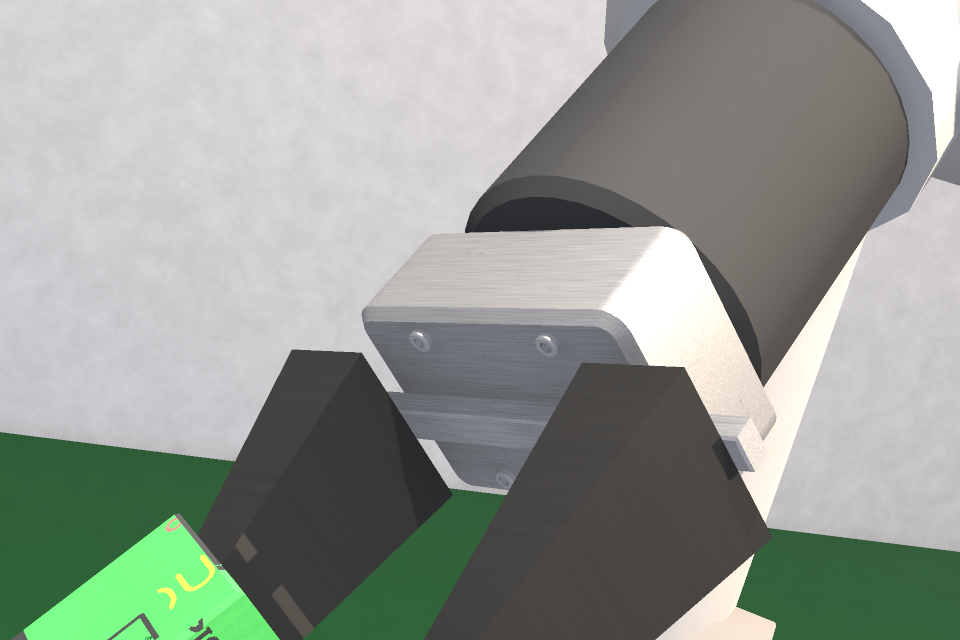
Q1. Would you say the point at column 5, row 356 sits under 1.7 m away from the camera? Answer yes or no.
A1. No.

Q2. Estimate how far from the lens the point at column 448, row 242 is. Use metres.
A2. 0.33 m.

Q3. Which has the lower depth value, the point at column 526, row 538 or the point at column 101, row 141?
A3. The point at column 526, row 538.

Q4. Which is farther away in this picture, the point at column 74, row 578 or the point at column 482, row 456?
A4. The point at column 74, row 578.

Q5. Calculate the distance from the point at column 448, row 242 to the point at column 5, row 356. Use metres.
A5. 3.10 m.

